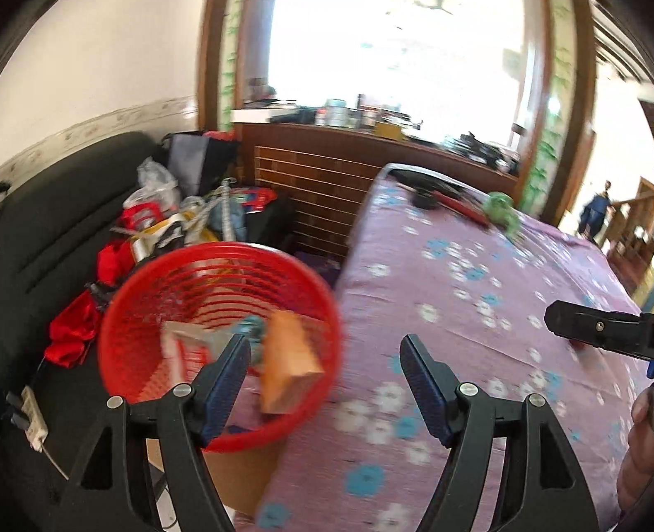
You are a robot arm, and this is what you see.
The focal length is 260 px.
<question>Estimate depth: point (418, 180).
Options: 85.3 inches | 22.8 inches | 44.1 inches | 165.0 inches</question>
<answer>22.8 inches</answer>
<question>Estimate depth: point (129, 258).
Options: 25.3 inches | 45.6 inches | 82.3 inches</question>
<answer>25.3 inches</answer>
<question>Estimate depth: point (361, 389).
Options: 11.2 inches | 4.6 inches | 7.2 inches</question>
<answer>7.2 inches</answer>
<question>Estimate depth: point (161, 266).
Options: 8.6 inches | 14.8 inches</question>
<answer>8.6 inches</answer>
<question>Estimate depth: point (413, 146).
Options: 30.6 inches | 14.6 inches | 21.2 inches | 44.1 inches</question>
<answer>30.6 inches</answer>
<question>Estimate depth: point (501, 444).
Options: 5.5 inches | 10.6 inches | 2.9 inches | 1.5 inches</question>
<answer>5.5 inches</answer>
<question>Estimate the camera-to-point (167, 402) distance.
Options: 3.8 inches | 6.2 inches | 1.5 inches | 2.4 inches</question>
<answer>2.4 inches</answer>
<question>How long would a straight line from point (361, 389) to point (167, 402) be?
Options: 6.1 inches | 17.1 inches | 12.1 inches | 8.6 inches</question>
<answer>6.1 inches</answer>
